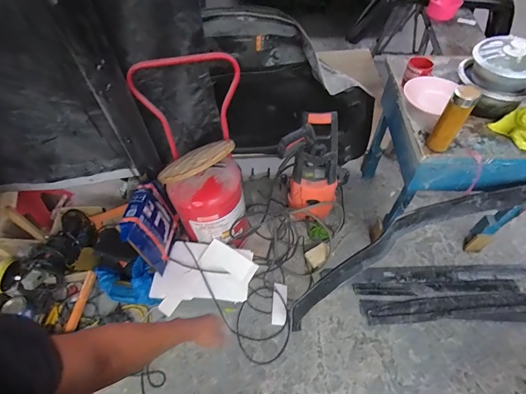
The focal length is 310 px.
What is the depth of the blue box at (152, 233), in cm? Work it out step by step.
Edge pixels: (155, 181), (155, 270)
Real size ≈ 38.5 cm
Size in pixels = 270 − 181 = 89 px
Distance from the camera = focal length × real size ÷ size in pixels = 310 × 38.5 ÷ 89 = 134.1 cm
